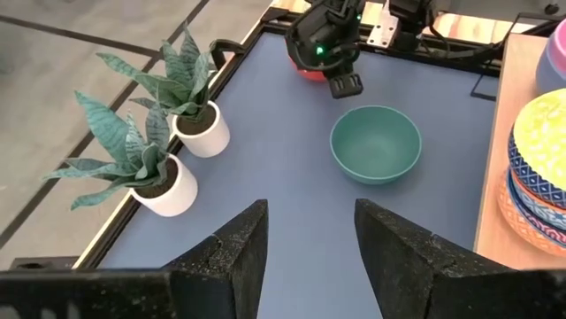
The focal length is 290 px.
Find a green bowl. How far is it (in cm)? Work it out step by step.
Location: (376, 144)
Opposite edges: (341, 167), (409, 119)
Apparent size = √((409 − 341)² + (167 − 119)²) = 83 px
Actual size ≈ 14.6 cm
Depth = focal length × actual size / apparent size = 290 × 14.6 / 83 = 51.0 cm
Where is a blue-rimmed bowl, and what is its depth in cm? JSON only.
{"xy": [539, 186], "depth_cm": 22.7}
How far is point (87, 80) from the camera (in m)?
2.233
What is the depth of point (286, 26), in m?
0.769
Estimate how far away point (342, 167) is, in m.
0.476
